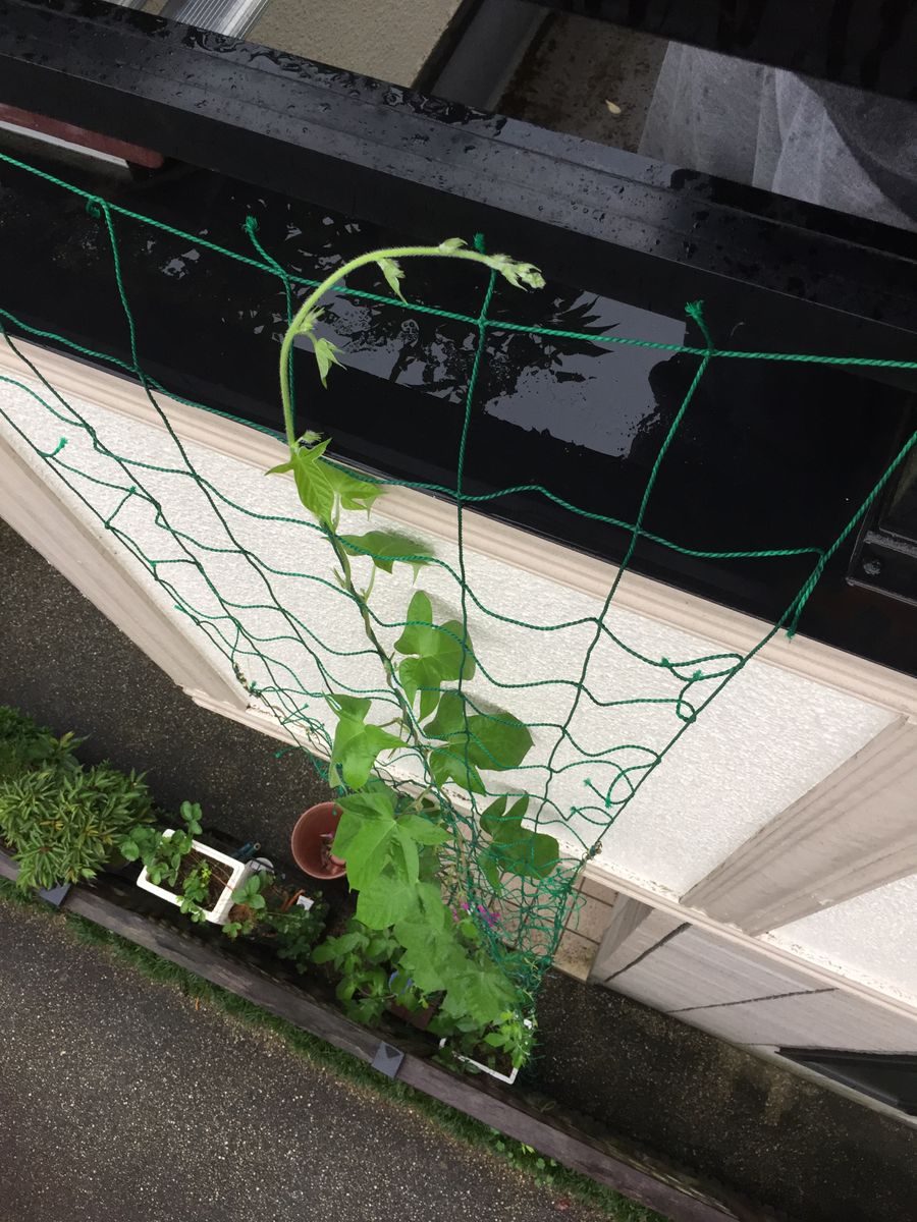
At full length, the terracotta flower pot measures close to 0.27 m.
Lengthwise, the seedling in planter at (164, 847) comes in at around 0.25 m.
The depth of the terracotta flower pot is 4.18 m.
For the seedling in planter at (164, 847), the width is 0.18 m.
